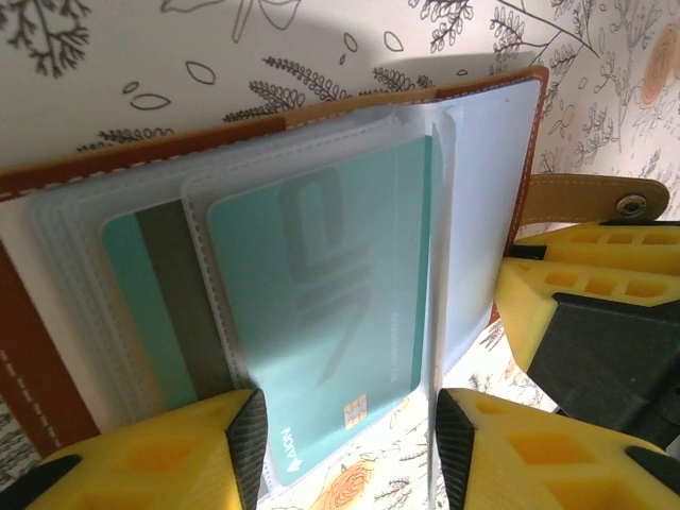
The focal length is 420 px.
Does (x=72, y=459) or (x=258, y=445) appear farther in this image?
(x=258, y=445)

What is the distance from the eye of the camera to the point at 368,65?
9.5cm

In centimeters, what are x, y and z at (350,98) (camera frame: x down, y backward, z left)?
(-3.6, -9.4, -0.1)

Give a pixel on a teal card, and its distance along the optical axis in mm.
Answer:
(318, 298), 90 mm

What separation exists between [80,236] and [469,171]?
0.297 ft

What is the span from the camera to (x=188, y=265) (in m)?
0.073

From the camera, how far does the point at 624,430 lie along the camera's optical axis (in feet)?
0.436

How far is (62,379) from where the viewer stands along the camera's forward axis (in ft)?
0.234

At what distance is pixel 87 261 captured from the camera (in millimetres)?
65

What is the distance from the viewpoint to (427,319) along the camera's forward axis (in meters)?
0.123

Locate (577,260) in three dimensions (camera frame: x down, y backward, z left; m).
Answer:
(0.002, -0.154, -0.088)

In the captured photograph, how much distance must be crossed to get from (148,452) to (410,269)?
6.9 cm

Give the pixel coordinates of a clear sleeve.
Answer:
[211, 174]

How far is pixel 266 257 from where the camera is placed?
0.078m

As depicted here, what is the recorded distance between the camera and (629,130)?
8.66 inches

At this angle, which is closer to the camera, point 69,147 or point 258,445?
point 69,147

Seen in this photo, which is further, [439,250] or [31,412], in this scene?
[439,250]

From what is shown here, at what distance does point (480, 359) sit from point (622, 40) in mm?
154

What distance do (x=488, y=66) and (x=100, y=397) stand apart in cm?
13.0
